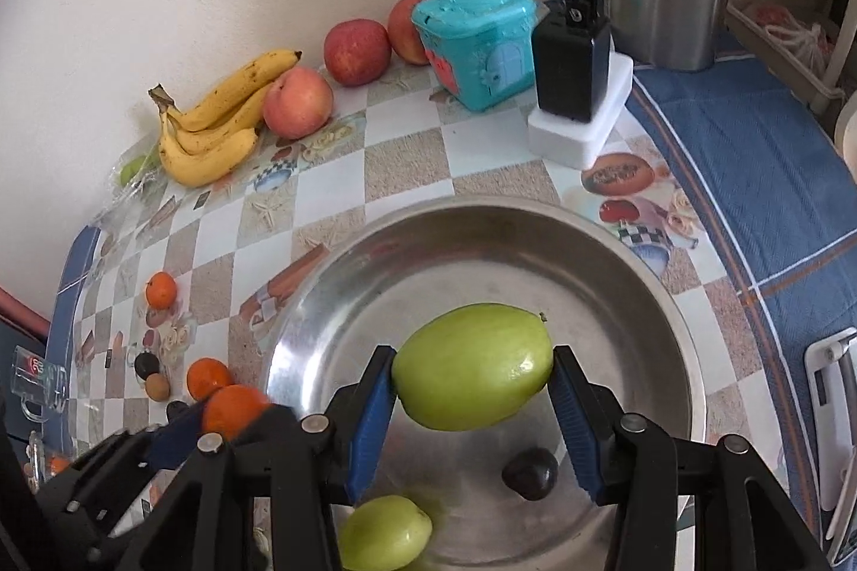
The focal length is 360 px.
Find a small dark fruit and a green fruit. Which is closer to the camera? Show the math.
Small dark fruit: pixel (529, 474), depth ≈ 14.6 cm
Green fruit: pixel (475, 367), depth ≈ 9.9 cm
Depths: 9.9 < 14.6
Closer to the camera: green fruit
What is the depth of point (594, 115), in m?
0.209
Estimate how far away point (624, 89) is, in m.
0.240
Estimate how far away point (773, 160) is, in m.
0.204
